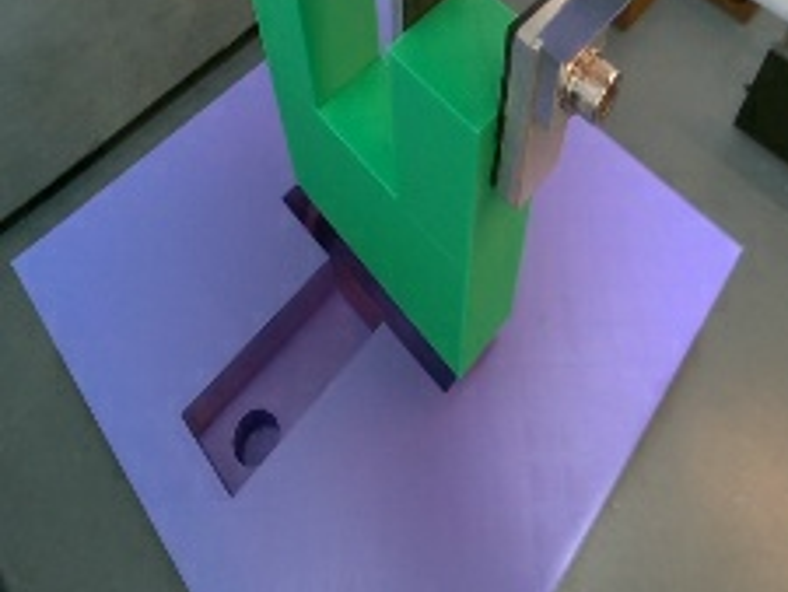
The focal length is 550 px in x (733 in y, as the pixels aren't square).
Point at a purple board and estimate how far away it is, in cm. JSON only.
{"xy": [404, 523], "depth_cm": 19.3}
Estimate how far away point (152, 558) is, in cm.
23.5
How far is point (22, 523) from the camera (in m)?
0.241
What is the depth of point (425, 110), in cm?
13.5
